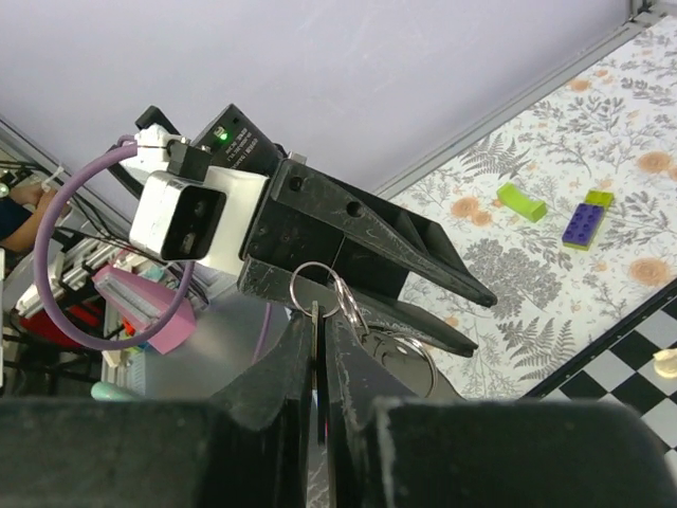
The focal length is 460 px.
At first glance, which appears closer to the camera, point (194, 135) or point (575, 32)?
point (194, 135)

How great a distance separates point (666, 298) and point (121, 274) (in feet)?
2.711

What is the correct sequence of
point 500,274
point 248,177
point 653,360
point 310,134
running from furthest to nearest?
point 310,134 > point 500,274 > point 653,360 > point 248,177

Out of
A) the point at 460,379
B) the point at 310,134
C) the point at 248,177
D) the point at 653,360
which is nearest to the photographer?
the point at 248,177

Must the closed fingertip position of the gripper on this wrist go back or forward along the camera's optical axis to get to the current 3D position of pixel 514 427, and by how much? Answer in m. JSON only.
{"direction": "back", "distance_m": 0.116}

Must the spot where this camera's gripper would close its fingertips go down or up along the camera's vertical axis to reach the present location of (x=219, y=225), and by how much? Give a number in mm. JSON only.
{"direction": "up", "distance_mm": 35}

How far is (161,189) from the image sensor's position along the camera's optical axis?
0.220 metres

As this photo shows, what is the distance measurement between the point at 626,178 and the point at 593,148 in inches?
3.10

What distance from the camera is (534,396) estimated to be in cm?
52.5

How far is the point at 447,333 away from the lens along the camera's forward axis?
0.715ft

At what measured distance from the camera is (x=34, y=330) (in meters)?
2.318

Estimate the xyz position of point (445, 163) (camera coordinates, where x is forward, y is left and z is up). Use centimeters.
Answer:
(84.7, -19.6, 16.5)

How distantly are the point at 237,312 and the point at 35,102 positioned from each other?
0.480 m

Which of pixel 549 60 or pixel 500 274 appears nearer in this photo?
pixel 500 274

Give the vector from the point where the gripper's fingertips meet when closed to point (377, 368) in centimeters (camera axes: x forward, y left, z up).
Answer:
(-5.7, -1.4, -0.3)

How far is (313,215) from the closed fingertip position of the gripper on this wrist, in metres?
0.089

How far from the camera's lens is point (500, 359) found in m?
0.590

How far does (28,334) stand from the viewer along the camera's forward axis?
7.697ft

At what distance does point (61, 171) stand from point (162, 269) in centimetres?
26.9

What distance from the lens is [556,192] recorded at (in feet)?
2.293

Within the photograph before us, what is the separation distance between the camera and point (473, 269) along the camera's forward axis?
688 mm

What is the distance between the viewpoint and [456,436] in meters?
0.032

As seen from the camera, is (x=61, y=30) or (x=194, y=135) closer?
(x=61, y=30)

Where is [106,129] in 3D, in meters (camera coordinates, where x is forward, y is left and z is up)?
(0.728, 0.378, 0.202)

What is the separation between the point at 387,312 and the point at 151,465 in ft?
0.646

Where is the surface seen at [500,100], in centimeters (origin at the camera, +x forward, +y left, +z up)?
(92.5, -32.3, 30.7)

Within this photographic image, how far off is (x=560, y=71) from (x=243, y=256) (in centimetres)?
84.2
